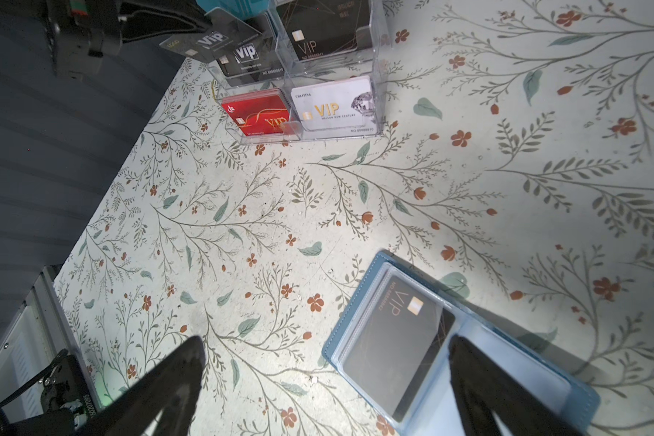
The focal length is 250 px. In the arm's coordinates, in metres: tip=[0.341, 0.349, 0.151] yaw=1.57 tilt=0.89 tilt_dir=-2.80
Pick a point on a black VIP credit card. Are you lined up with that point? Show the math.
Black VIP credit card: pixel (322, 18)
Spot straight below the gripper: (385, 326)
Error right in the picture ≈ -0.021 m
Error up in the picture ≈ 0.248 m
Picture right, in the arm's axes = (cos(yaw), sin(yaw)) = (cos(1.57), sin(1.57)) = (0.001, 1.000)
Picture up, in the arm's axes = (-sin(yaw), cos(yaw)) = (-1.000, 0.001)
Move = error right × picture right + error up × picture up = -0.021 × (0.001, 1.000) + 0.248 × (-1.000, 0.001) = (-0.248, -0.021) m
Goal = tip + move = (0.341, 0.349) + (-0.248, -0.021) = (0.093, 0.328) m
Distance to move = √((-0.248)² + (-0.021)²) = 0.249 m
Lined up (within 0.02 m)? 0.249 ≥ 0.02, so no
